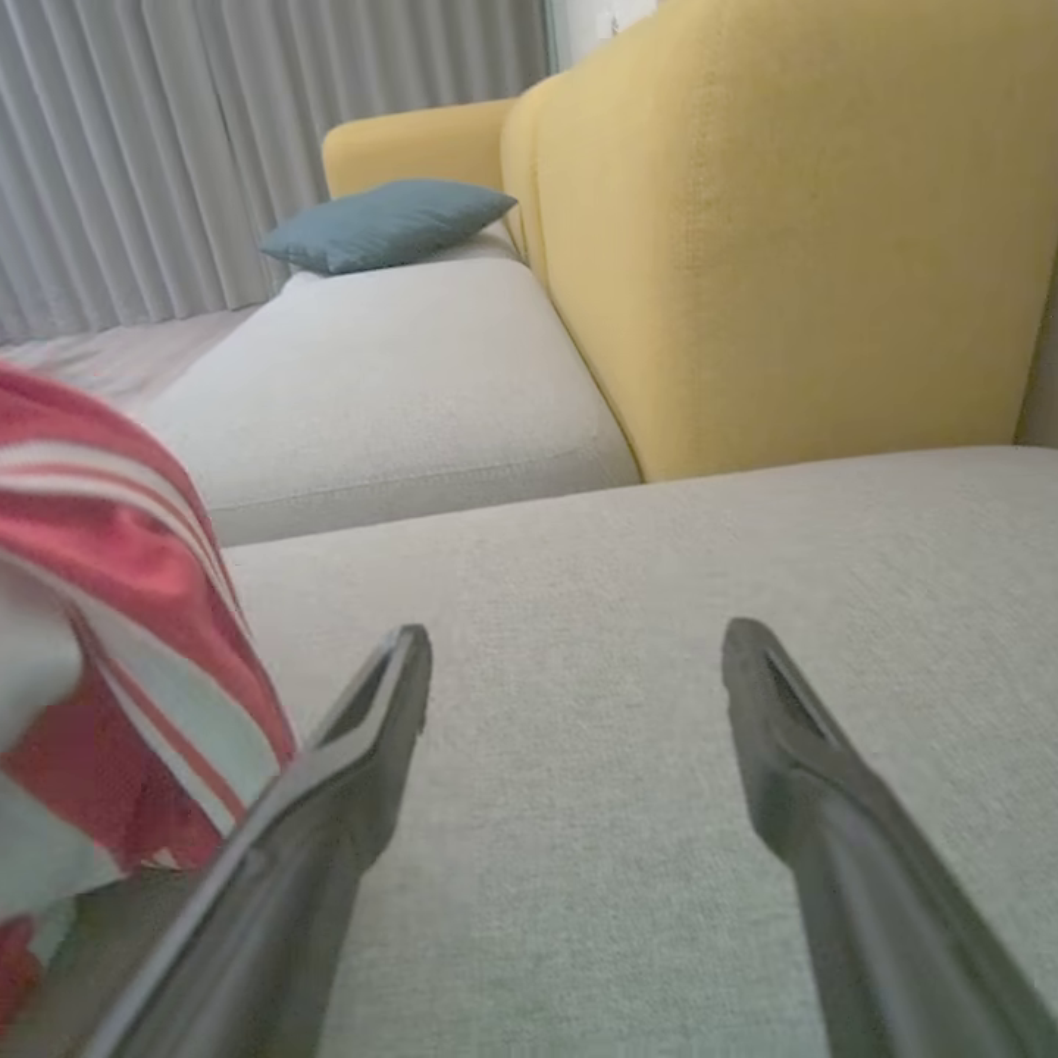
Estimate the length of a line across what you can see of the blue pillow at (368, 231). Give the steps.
Actual size ≈ 54.3 cm
Endpoints: (278, 259), (499, 192)
Size in pixels = √((499 − 278)² + (259 − 192)²) = 231 px
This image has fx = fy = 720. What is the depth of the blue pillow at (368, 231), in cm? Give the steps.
Distance from the camera = focal length × actual size ÷ size in pixels = 720 × 54.3 ÷ 231 = 169.2 cm
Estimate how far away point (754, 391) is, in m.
0.560
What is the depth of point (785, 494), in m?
0.434
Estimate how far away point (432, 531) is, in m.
0.444
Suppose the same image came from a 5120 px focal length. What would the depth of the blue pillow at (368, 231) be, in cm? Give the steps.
Distance from the camera = focal length × actual size ÷ size in pixels = 5120 × 54.3 ÷ 231 = 1203.5 cm
